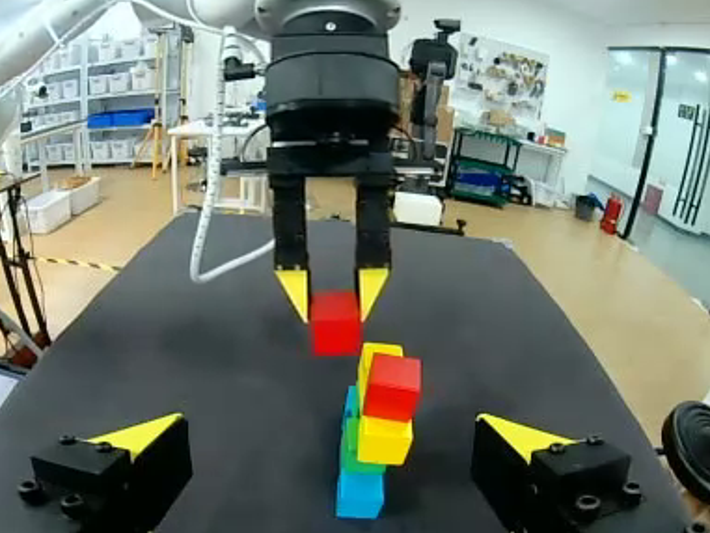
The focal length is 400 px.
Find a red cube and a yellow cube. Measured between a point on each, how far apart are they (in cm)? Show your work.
Red cube: at (394, 381), depth ≈ 22.2 cm
Yellow cube: at (384, 440), depth ≈ 22.6 cm
Gap across the image ≈ 3.9 cm
Depth gap = 22.6 − 22.2 = 0.4 cm
Total distance = √(gap across the image² + depth gap²) = √(3.9² + 0.4²) = 3.9 cm
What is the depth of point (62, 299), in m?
1.701
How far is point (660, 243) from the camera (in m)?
3.197
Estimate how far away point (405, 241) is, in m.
0.722
